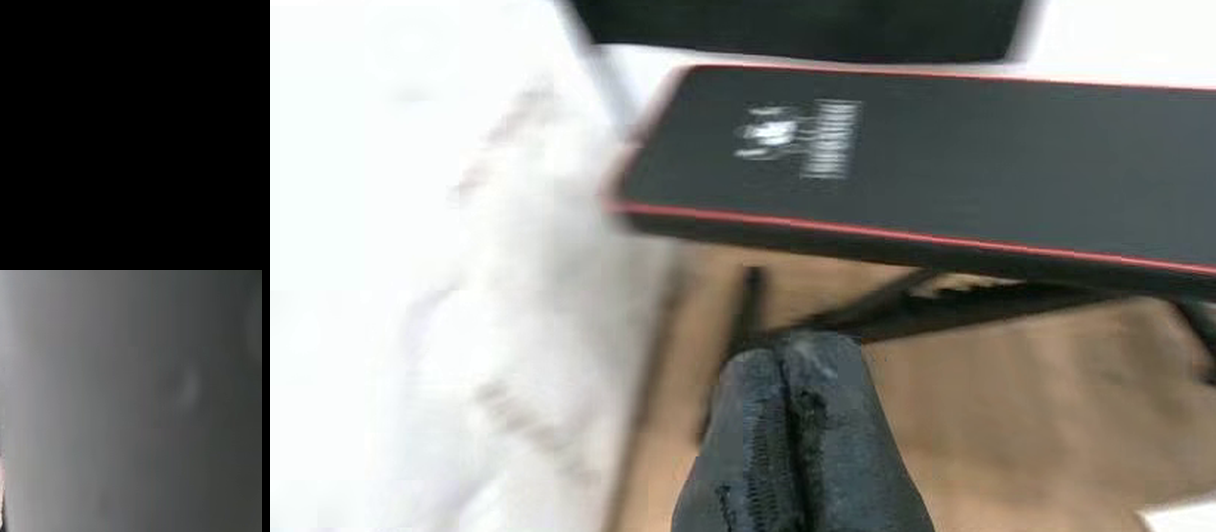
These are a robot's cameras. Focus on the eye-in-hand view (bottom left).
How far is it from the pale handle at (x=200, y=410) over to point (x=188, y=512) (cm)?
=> 1.0 cm
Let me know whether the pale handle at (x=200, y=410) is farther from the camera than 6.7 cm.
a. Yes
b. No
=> b
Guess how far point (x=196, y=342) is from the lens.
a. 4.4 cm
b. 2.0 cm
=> a
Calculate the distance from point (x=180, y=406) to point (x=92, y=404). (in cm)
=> 0.8 cm
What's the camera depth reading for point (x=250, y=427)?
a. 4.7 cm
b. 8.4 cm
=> a
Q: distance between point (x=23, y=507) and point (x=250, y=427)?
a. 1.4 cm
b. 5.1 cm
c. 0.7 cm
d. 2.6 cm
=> d
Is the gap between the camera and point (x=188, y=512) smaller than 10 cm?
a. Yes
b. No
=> a
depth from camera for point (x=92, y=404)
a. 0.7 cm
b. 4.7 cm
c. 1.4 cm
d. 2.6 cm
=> b
